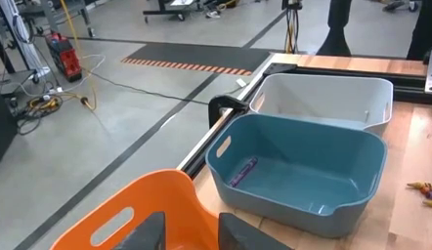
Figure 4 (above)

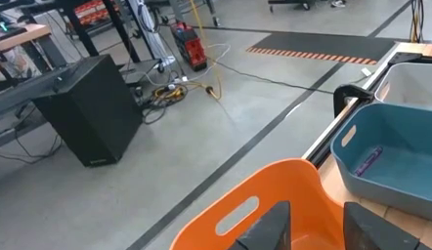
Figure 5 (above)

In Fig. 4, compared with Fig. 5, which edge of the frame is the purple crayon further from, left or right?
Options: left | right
right

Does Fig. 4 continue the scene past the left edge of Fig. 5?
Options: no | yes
no

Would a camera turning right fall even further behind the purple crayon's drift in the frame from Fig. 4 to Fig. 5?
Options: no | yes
no

